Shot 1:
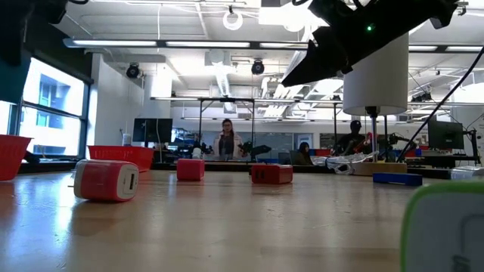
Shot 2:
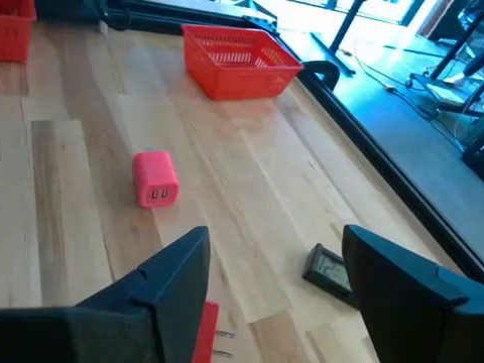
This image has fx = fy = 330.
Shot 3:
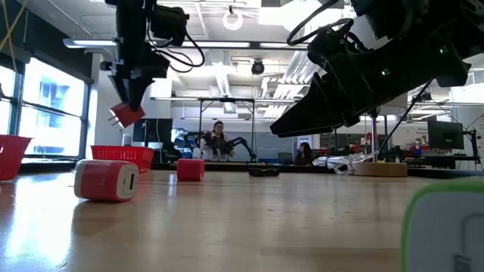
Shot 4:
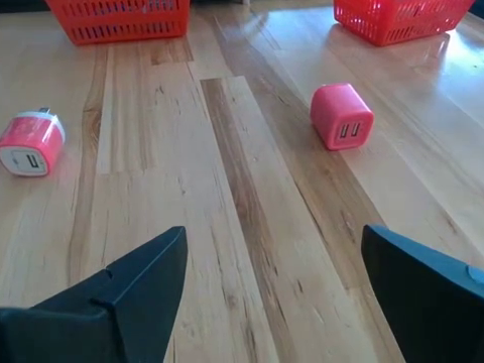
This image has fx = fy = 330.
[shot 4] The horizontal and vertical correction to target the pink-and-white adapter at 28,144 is 15.0 cm left and 0.6 cm up.
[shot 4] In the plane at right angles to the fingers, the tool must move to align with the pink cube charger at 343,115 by 5.3 cm right and 1.9 cm up.
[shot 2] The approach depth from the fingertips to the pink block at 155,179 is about 16.5 cm.
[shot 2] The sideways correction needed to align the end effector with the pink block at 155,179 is 9.2 cm left.
